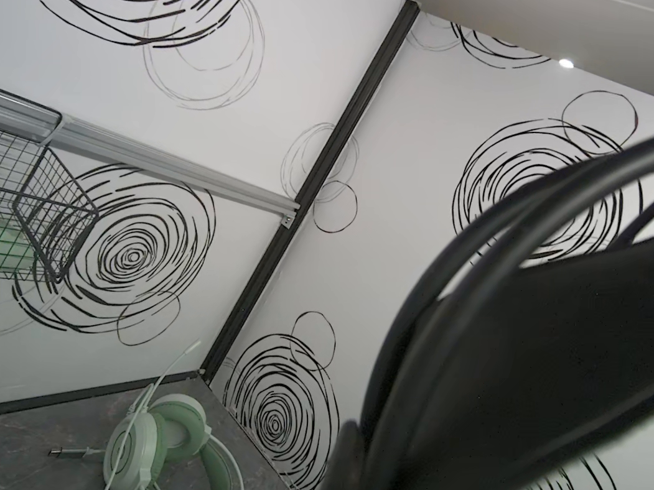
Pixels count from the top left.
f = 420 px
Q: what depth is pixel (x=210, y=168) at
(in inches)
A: 30.8 inches from the camera.
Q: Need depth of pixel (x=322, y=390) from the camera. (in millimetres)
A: Close to 925 millimetres.
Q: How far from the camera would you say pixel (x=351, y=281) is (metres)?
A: It's 0.918 metres away.
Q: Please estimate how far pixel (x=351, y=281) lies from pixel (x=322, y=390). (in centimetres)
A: 22.1 centimetres or so.
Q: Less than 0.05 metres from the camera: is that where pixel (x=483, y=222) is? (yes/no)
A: No.
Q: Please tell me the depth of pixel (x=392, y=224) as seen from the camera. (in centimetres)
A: I'd estimate 88.2 centimetres.
